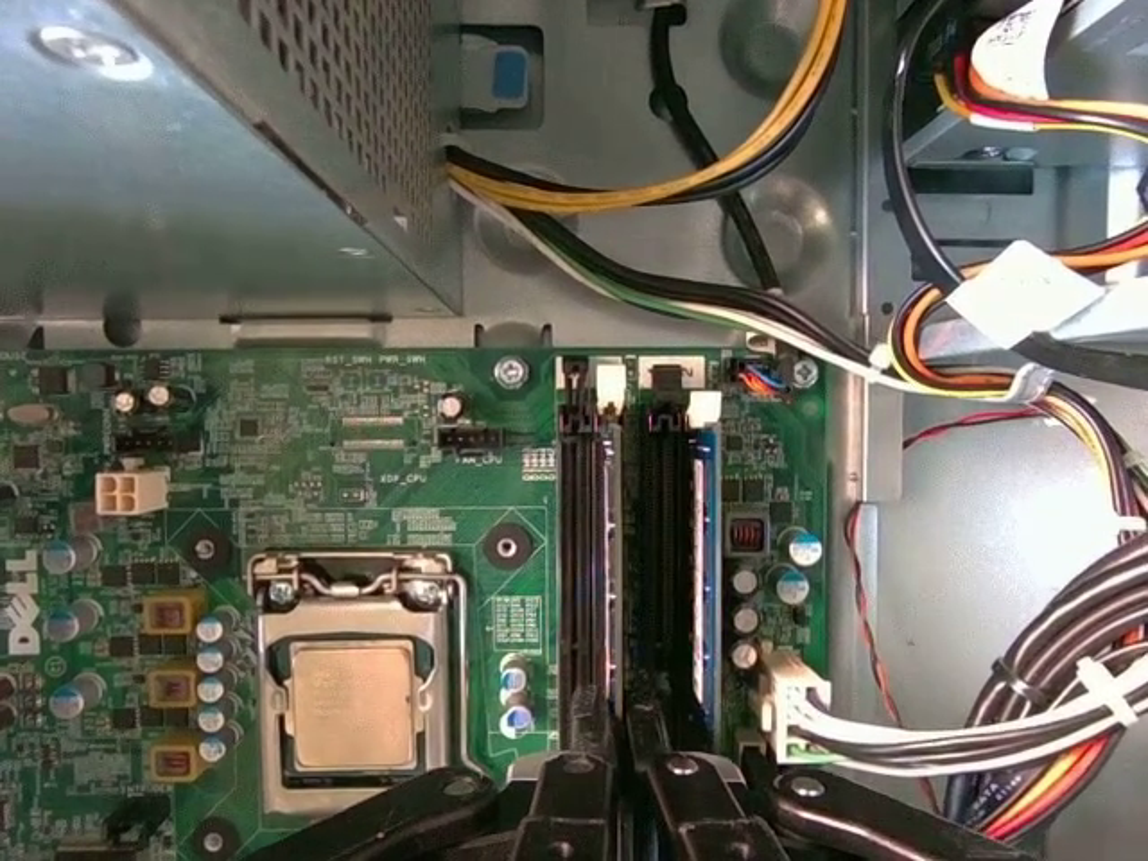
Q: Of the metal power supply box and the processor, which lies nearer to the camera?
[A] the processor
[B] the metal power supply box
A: B
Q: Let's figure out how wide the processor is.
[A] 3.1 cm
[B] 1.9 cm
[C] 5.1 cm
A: A
